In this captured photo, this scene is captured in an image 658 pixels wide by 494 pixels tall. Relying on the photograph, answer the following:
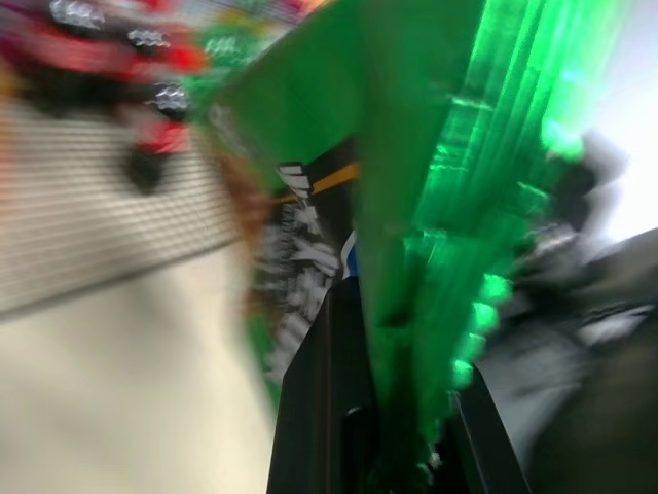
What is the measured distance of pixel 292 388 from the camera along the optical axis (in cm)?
6.6

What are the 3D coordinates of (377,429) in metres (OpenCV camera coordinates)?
(0.007, 0.028, 0.062)

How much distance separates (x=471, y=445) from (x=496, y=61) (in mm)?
54

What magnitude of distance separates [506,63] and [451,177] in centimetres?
1.5

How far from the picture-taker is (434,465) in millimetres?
62

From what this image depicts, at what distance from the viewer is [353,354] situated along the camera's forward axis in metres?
0.066

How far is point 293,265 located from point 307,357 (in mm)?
53

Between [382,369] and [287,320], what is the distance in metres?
0.067

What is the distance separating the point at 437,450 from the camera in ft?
0.204

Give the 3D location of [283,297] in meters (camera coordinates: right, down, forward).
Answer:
(-0.014, 0.015, 0.126)

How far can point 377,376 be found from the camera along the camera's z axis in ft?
0.208

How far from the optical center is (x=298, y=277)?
118mm

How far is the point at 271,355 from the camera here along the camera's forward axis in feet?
0.445

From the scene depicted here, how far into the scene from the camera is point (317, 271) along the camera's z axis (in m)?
0.109

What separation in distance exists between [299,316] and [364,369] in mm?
56

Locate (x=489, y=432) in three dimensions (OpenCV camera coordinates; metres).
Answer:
(0.025, 0.028, 0.062)

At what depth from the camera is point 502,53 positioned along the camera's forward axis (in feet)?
0.163

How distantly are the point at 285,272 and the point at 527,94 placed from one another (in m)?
0.087
